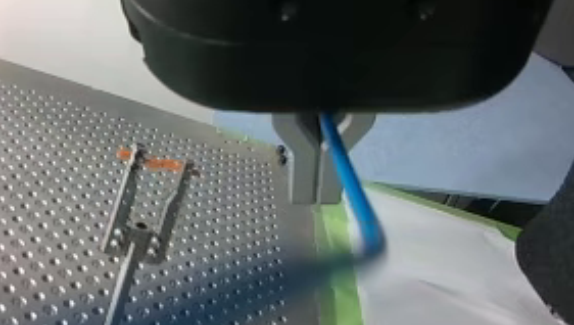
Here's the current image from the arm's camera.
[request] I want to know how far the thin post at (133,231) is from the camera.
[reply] 317 millimeters.
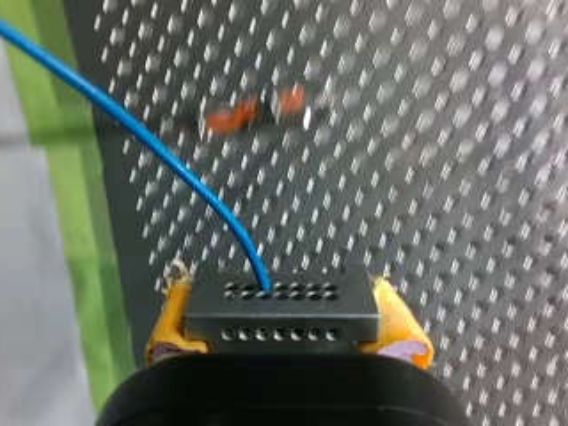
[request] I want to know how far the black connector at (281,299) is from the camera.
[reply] 118 millimeters.
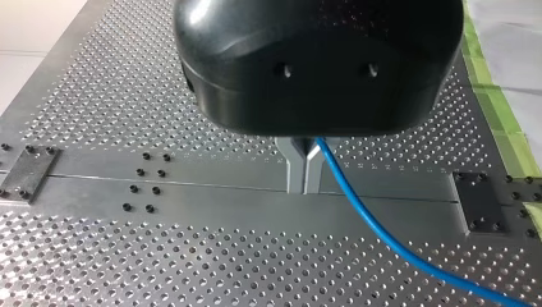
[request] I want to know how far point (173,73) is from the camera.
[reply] 703 millimeters.
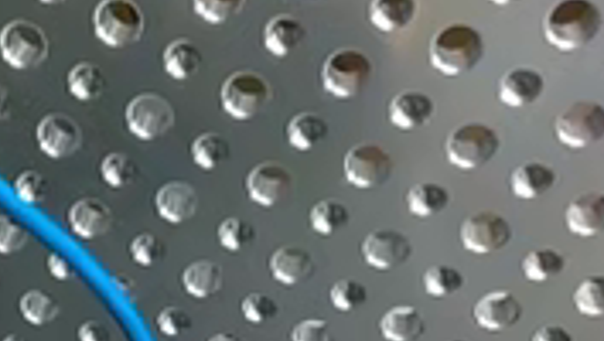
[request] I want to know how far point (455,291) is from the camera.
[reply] 223 millimeters.
